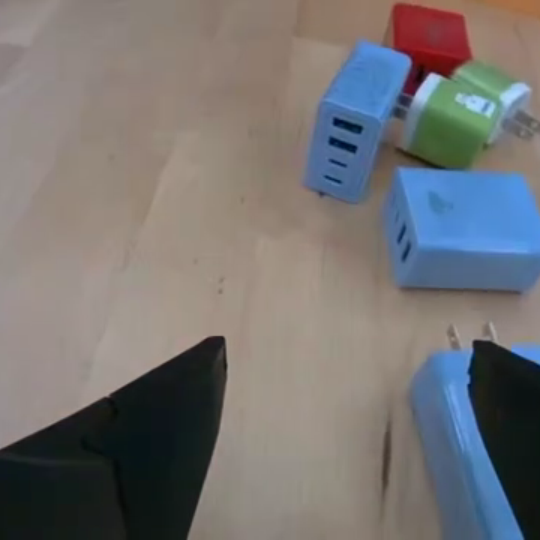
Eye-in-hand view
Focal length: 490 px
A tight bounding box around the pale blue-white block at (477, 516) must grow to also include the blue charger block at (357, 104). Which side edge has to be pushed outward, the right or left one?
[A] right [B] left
B
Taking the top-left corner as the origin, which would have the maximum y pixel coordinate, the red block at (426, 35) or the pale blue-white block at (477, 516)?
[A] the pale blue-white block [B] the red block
A
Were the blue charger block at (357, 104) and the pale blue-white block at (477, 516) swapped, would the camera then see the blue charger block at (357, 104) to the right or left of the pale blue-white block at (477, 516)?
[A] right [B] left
A
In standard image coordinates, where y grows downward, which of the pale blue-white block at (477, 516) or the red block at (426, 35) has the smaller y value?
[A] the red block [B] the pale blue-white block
A
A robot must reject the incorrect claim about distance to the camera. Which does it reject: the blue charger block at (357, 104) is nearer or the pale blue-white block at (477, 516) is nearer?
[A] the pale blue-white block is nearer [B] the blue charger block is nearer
B
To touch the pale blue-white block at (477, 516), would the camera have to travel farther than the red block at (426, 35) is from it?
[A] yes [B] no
B
